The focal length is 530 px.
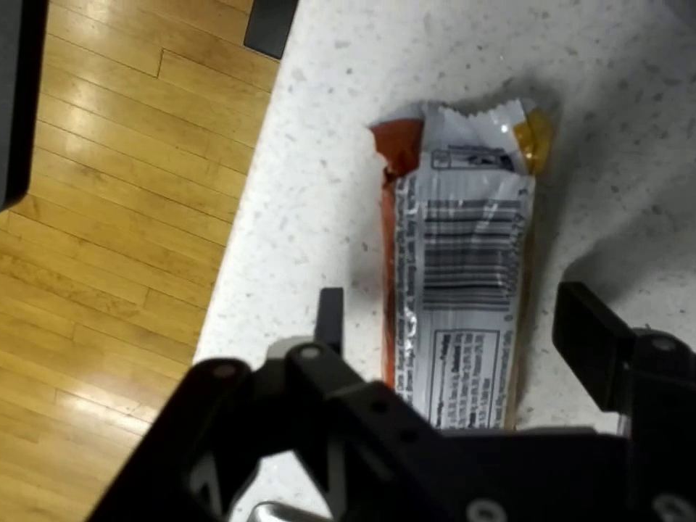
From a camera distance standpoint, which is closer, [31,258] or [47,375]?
[31,258]

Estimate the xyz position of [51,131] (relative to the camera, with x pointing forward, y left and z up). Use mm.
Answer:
(1103, 616, 269)

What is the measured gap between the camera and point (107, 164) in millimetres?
1122

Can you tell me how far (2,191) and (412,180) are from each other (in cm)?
18.2

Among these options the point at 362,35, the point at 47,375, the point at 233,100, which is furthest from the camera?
the point at 47,375

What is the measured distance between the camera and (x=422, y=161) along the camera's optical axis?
0.14 meters

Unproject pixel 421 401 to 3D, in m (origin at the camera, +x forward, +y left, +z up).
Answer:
(0.160, -0.022, -0.042)

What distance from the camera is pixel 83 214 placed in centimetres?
118.3

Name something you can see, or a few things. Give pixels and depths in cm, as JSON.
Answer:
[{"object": "orange packet", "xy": [461, 275], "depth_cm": 14.1}]

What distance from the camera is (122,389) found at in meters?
1.40

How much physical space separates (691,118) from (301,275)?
0.399ft

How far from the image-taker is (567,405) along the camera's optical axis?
0.19 meters

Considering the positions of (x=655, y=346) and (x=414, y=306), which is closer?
(x=655, y=346)

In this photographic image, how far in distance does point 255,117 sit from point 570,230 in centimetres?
95.1

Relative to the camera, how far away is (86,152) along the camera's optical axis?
111.4 cm

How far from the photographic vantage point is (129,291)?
125.9 cm

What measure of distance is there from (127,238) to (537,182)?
117.6 centimetres

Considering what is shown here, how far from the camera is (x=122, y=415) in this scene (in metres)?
1.44
